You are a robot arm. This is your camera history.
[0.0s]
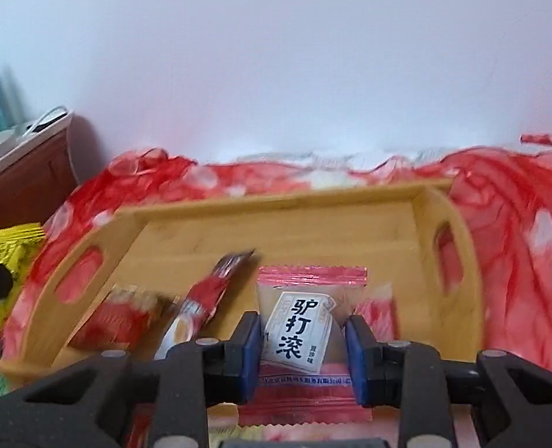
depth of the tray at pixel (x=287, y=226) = 17 in
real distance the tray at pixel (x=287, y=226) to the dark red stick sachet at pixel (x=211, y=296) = 5 in
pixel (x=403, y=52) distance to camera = 23 in
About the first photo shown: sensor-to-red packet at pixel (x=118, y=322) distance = 12 in
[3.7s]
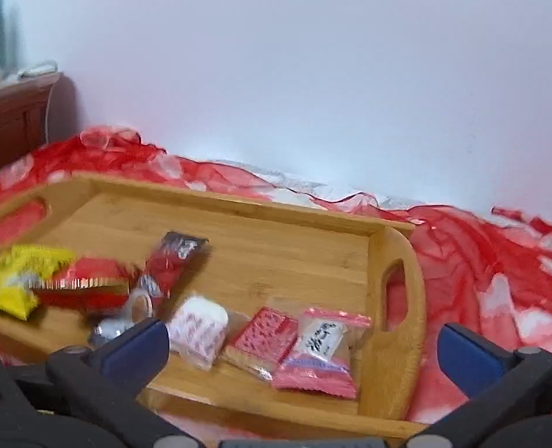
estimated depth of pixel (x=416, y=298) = 11 in
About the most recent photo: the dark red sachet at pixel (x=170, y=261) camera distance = 13 in
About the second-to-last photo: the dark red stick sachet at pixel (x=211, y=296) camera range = 13 in
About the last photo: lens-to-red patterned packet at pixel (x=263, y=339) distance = 11 in
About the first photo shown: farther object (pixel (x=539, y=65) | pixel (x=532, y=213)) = pixel (x=539, y=65)
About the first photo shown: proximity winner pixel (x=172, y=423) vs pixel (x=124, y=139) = pixel (x=172, y=423)
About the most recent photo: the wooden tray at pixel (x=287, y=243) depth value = 16 in
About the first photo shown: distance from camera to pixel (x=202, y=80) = 26 in
